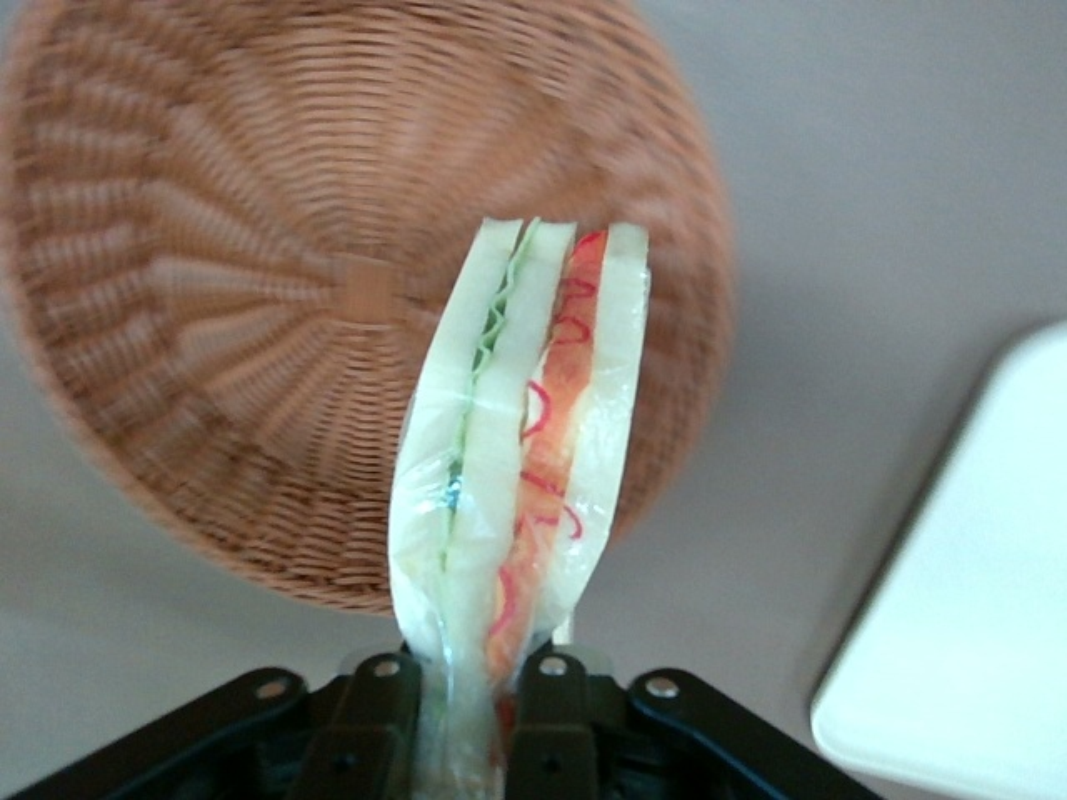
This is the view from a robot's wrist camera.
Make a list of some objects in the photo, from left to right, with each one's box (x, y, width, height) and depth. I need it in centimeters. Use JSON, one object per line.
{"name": "brown wicker basket", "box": [0, 0, 730, 612], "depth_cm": 29.1}
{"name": "white plastic tray", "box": [812, 323, 255, 477], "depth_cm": 35.0}

